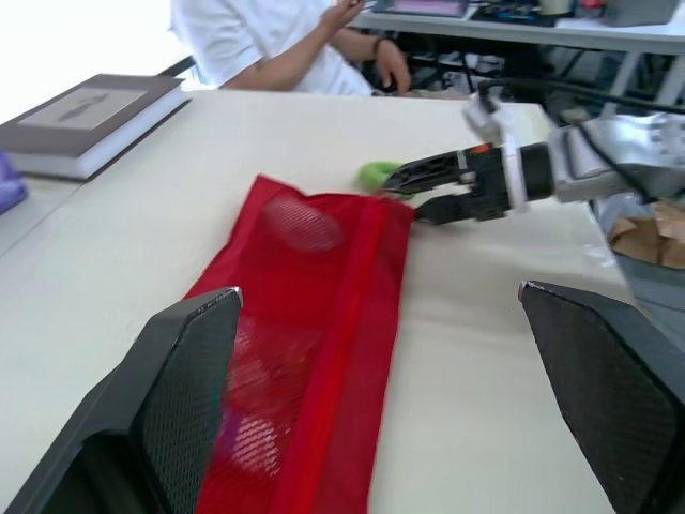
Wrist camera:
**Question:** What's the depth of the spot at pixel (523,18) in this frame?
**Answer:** 119.6 cm.

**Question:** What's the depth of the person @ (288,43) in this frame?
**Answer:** 101.5 cm.

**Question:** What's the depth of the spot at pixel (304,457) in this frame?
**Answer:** 23.8 cm.

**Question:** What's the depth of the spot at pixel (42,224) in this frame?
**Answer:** 43.5 cm.

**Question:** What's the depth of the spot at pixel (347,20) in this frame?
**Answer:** 108.1 cm.

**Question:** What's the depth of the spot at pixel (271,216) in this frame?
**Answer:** 38.6 cm.

